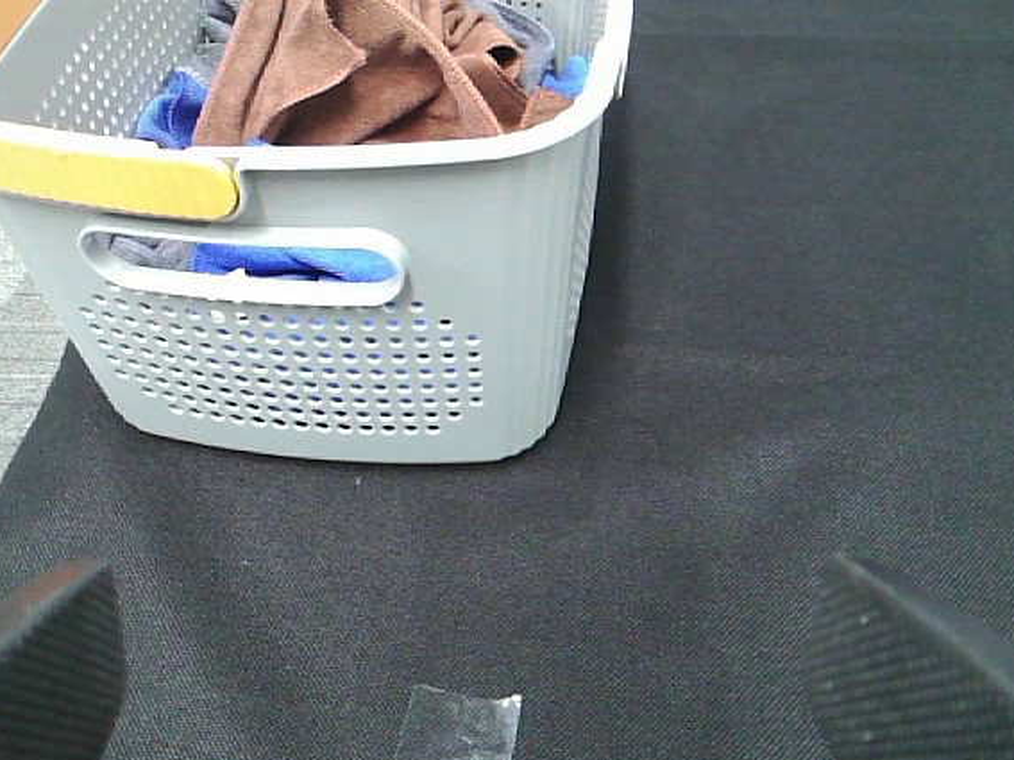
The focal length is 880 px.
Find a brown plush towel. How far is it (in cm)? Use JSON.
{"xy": [365, 68], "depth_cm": 45.4}
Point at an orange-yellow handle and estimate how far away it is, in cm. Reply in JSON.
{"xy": [67, 170], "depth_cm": 29.6}
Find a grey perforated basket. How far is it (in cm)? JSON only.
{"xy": [346, 358], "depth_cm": 36.2}
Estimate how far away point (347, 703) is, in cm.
35.9
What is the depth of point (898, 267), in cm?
50.3
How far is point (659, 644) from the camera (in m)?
0.369
